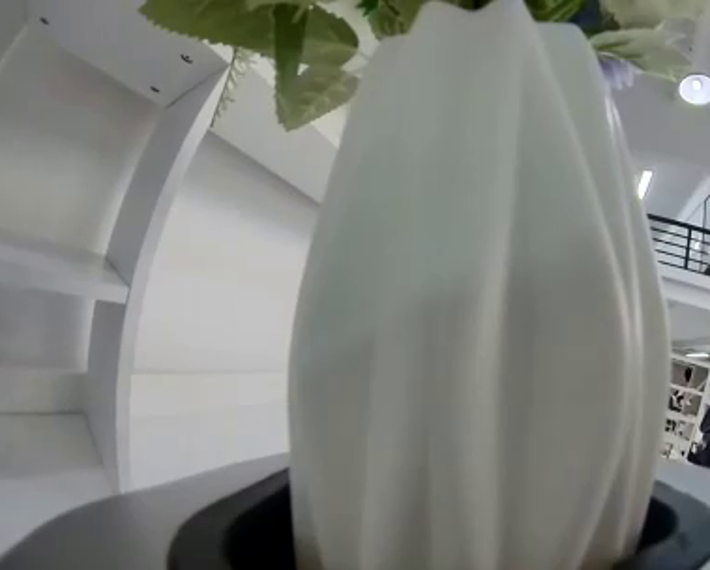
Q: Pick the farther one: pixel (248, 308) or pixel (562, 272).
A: pixel (248, 308)
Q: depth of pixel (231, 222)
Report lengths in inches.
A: about 24.3 inches
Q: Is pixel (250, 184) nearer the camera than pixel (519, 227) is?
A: no
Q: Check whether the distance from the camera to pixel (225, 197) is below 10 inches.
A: no
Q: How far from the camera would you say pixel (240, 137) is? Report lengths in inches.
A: about 19.3 inches
